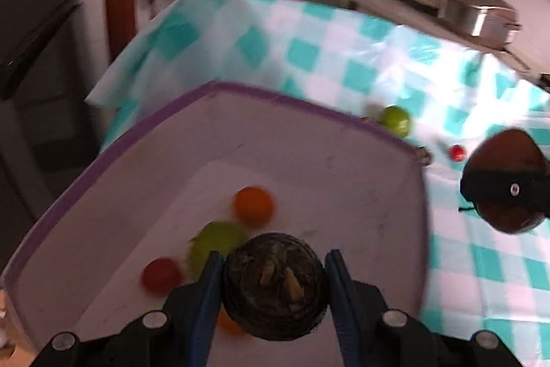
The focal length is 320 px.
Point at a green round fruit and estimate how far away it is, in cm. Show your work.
Pixel: (219, 237)
Endpoints: (187, 262), (237, 224)
Size in the image = √((237 − 187)² + (262 − 224)²) = 63 px
True size ≈ 5.5 cm
Depth = focal length × true size / size in the image = 320 × 5.5 / 63 = 27.9 cm
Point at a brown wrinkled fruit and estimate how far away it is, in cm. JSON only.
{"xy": [510, 151], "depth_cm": 14.5}
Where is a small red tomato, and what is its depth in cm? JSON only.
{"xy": [162, 274], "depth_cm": 26.3}
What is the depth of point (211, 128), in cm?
37.7
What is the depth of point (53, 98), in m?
0.586
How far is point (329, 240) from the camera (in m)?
0.346
